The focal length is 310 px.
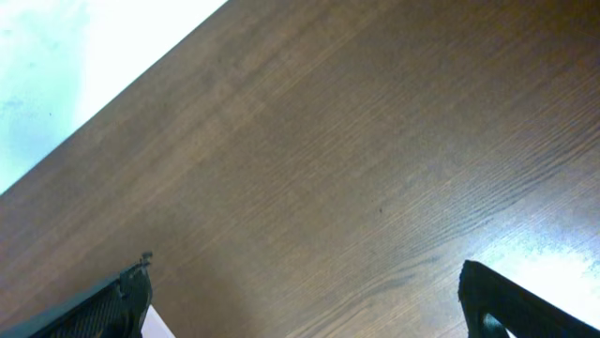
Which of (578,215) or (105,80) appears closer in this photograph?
(578,215)

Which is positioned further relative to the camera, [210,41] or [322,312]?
[210,41]

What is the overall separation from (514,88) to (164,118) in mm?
435

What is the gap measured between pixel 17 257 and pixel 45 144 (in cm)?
16.8

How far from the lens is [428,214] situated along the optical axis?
0.357 metres

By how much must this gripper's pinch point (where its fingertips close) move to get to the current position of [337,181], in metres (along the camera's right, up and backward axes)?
(0.050, 0.018, -0.278)

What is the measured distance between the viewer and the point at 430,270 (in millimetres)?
354

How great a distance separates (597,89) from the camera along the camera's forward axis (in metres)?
0.338

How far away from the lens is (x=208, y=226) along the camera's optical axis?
0.393m

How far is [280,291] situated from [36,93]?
0.404 m

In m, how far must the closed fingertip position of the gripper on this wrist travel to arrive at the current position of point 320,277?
0.295

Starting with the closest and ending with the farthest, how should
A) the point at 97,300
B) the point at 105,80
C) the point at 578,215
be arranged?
the point at 97,300 < the point at 578,215 < the point at 105,80

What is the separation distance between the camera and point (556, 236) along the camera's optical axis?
338mm

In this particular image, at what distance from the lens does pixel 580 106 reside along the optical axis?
0.339 m

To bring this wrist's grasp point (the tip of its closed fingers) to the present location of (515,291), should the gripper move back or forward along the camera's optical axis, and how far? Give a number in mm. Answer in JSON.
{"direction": "back", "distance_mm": 22}

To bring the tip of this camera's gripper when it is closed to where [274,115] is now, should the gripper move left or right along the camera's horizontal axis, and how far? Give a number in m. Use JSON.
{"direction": "left", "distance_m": 0.029}

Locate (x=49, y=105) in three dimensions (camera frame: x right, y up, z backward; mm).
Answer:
(-330, 83, -400)

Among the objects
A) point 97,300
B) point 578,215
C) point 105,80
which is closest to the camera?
point 97,300

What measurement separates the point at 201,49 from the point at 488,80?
14.21 inches

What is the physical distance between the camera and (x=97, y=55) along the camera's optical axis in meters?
0.390

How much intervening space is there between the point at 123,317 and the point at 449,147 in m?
0.362

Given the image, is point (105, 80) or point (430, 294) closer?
point (430, 294)

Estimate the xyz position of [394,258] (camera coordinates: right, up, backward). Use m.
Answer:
(0.115, -0.108, -0.360)

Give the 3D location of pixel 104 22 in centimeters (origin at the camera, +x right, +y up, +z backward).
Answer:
(-24.2, 18.3, -37.7)

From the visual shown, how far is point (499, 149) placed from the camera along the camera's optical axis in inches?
13.74

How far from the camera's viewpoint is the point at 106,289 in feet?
0.243

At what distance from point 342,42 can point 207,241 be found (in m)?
0.305
